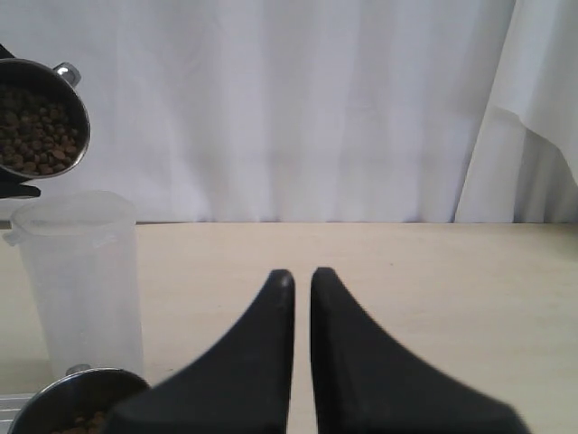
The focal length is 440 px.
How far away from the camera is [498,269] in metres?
0.619

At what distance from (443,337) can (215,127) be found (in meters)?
0.424

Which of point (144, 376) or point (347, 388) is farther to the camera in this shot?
point (144, 376)

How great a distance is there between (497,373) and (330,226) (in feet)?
1.145

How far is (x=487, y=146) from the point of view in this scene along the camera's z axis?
697mm

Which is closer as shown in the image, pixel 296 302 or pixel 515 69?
pixel 296 302

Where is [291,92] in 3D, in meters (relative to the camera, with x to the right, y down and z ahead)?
(0.005, -0.156, 0.654)

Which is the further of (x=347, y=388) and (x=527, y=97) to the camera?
(x=527, y=97)

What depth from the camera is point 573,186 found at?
74.5cm

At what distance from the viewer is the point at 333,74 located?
25.38 inches

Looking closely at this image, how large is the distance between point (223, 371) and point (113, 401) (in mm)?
298

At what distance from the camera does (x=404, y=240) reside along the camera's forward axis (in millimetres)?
688

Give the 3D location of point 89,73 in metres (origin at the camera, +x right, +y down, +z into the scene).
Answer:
(-0.276, -0.174, 0.625)

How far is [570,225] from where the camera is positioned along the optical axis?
2.516ft

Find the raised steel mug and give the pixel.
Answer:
[37, 117]

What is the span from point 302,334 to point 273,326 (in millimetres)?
409

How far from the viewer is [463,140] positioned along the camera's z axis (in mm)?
697

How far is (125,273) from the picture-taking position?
335 mm
